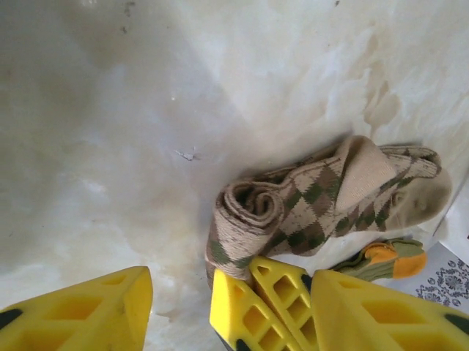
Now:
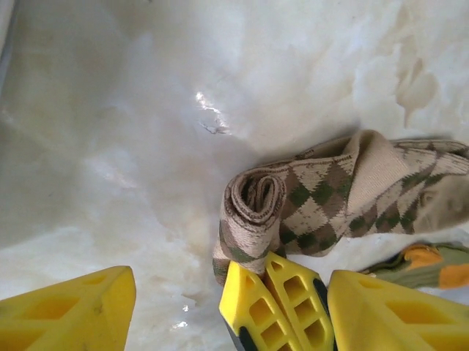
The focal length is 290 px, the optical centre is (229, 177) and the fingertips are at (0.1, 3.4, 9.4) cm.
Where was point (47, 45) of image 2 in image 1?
[5, 81]
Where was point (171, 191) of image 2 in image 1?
[145, 218]
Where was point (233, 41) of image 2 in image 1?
[212, 69]
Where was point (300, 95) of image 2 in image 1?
[277, 118]
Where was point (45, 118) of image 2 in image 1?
[4, 157]
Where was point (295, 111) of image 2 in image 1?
[272, 133]
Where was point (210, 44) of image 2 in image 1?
[188, 73]
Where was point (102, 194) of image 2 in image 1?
[71, 228]
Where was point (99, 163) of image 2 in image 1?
[66, 198]
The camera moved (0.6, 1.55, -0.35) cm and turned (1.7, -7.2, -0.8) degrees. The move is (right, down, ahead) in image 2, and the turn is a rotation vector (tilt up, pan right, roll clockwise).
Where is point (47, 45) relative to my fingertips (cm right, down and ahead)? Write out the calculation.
In image 1: (5, 81)
Lens distortion: small
Corrected for the turn = (5, 81) rotated by (-1.7, 7.2, 0.8) degrees = (61, 95)
Disparity in y = 95 - 45 = 50 px
Pixels from centre = 95 - 177 = -82 px
Depth = (focal length * move down - pixels from centre * move ahead) / disparity = (290 * 1.55 - (-82) * (-0.35)) / 50 = (449.5 - 28.7) / 50 = 420.8 / 50 = 8.4 cm
Right of the camera = (x - centre x) * depth / focal length = (47 - 229) * 8.4 / 290 = -5.3 cm
Down from the camera = (y - centre y) * depth / focal length = (45 - 177) * 8.4 / 290 = -3.8 cm
From the fingertips = (right, down, depth) - fingertips = (-5.3, -3.8, 8.4) - (0.1, 3.4, 9.4) = (-5.4, -7.2, -1.0) cm
Between the fingers? no
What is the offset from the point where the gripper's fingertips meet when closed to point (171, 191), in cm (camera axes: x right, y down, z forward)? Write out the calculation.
In image 1: (145, 218)
Lens distortion: small
Corrected for the turn = (145, 218) rotated by (-1.7, 7.2, 0.8) degrees = (182, 225)
Disparity in y = 225 - 191 = 34 px
Pixels from centre = 225 - 177 = 48 px
Depth = (focal length * move down - pixels from centre * move ahead) / disparity = (290 * 1.55 - 48 * (-0.35)) / 34 = (449.5 - (-16.8)) / 34 = 466.3 / 34 = 13.7 cm
Right of the camera = (x - centre x) * depth / focal length = (171 - 229) * 13.7 / 290 = -2.7 cm
Down from the camera = (y - centre y) * depth / focal length = (191 - 177) * 13.7 / 290 = 0.7 cm
From the fingertips = (right, down, depth) - fingertips = (-2.7, 0.7, 13.7) - (0.1, 3.4, 9.4) = (-2.8, -2.7, 4.3) cm
Between the fingers? no
